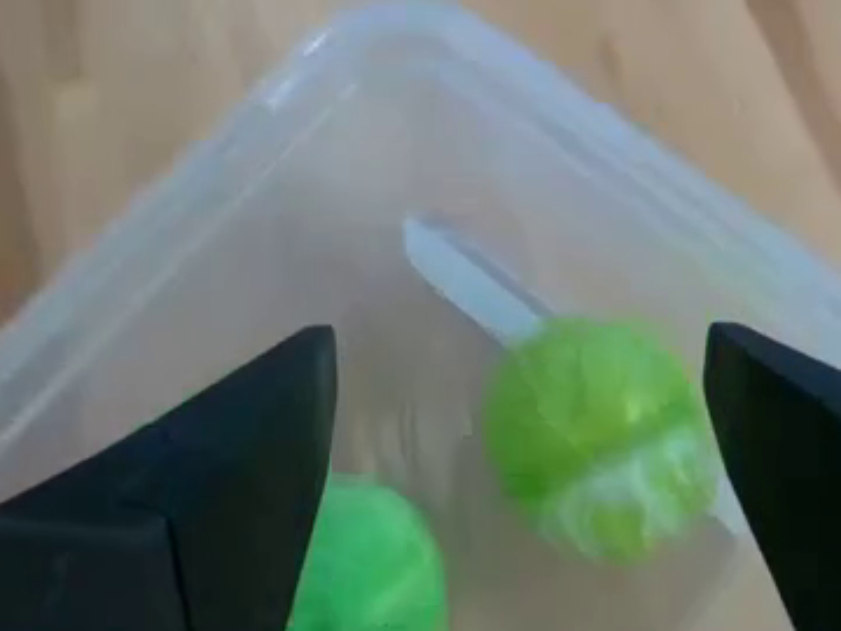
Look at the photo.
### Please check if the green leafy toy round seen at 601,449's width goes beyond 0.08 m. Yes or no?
No

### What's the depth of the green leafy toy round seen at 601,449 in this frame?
6.1 in

